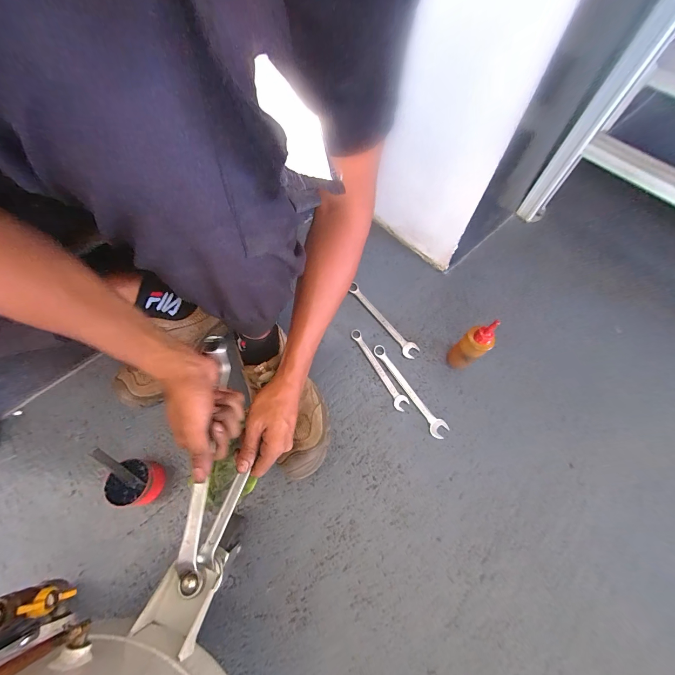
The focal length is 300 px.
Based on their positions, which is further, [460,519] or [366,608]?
[460,519]

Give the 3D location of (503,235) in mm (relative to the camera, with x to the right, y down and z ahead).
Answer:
(391, -241, 709)

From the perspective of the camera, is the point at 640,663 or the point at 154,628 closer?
the point at 154,628

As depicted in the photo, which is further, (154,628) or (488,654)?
(488,654)

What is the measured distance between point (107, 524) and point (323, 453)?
34.6cm

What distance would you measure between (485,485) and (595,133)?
640 mm

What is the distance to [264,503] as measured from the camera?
47.4cm

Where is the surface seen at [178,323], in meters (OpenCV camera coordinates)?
(-0.257, -0.022, 0.487)

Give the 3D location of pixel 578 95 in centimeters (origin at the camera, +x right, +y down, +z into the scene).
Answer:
(41.6, -41.8, 52.0)

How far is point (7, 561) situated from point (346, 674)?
505 millimetres

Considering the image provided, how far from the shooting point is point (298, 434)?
463mm

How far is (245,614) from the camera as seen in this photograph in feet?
1.369

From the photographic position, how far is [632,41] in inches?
17.64

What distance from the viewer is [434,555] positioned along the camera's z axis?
1.470 ft

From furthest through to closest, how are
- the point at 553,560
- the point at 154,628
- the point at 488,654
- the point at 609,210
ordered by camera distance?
1. the point at 609,210
2. the point at 553,560
3. the point at 488,654
4. the point at 154,628

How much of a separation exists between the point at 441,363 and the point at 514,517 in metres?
0.267

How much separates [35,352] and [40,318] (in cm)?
34.2

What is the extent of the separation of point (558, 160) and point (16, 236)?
832mm

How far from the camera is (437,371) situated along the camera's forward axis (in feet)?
1.875

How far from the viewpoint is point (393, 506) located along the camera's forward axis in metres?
0.475

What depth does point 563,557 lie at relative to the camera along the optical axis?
455mm

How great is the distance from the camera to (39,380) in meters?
0.538

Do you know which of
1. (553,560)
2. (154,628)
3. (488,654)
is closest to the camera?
(154,628)
